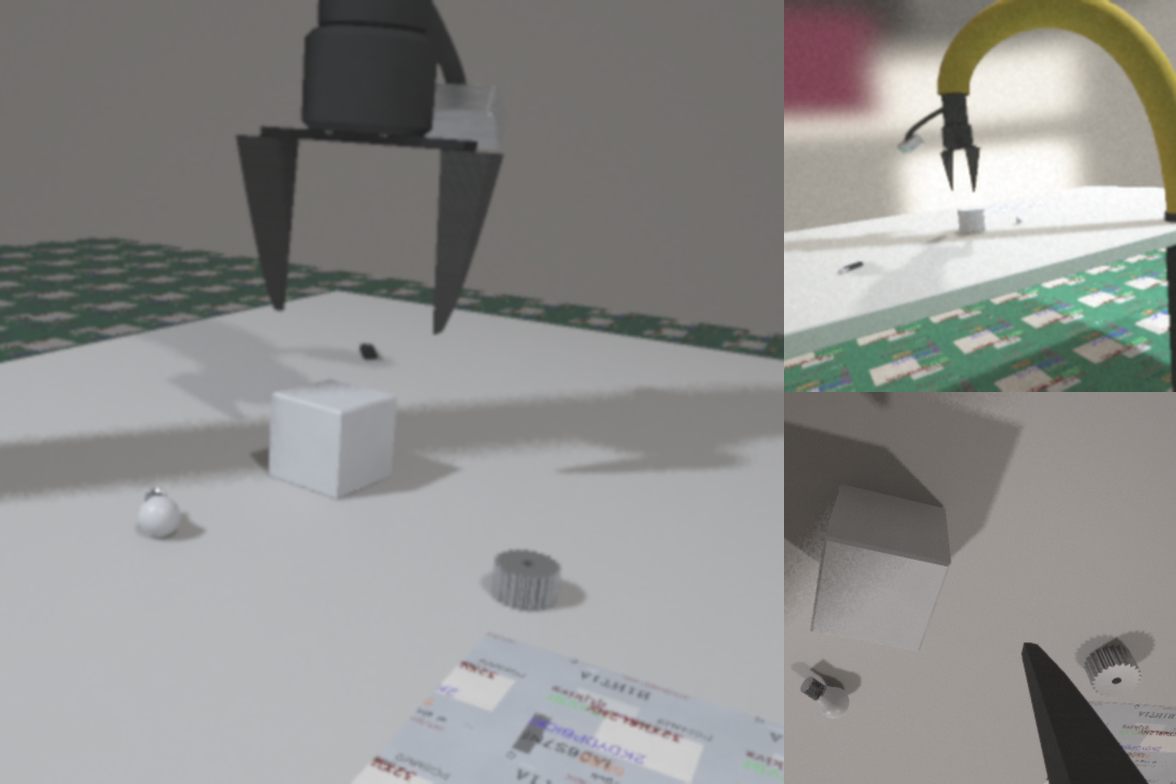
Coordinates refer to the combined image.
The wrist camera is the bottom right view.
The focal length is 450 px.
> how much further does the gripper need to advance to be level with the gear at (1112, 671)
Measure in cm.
Around 8 cm forward.
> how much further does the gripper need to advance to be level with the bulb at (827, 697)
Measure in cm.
Around 8 cm forward.
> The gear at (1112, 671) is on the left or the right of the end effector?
Going by the photo, right.
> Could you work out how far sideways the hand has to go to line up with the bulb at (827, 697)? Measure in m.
Approximately 0.05 m left.
